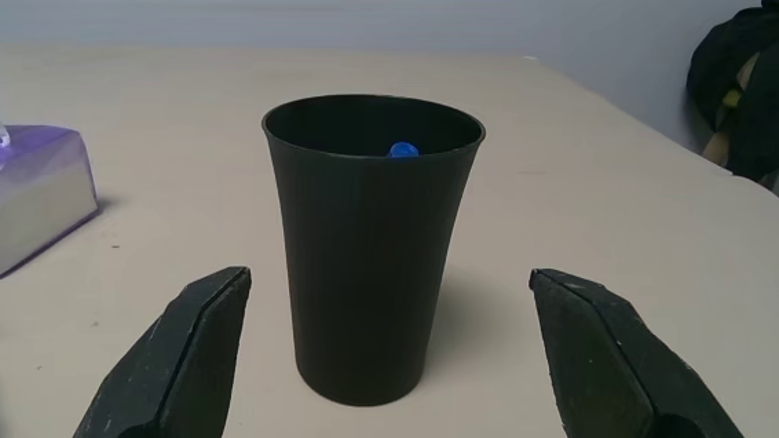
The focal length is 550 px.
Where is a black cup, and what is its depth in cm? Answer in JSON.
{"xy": [369, 241], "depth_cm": 18.8}
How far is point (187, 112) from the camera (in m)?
0.63
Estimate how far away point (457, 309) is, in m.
0.30
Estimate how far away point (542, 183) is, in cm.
46.2
